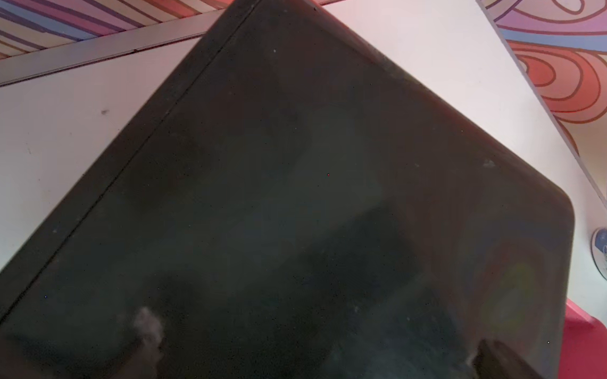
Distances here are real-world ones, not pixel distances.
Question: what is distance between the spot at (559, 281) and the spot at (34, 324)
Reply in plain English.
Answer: Around 0.197 meters, point to point.

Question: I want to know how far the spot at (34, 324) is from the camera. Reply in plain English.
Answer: Approximately 0.099 meters.

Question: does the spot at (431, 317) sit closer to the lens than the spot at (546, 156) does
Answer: Yes

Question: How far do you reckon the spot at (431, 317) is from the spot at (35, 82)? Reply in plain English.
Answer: Straight line: 0.328 meters.

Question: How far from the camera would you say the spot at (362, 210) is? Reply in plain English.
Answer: Roughly 0.136 meters from the viewpoint.

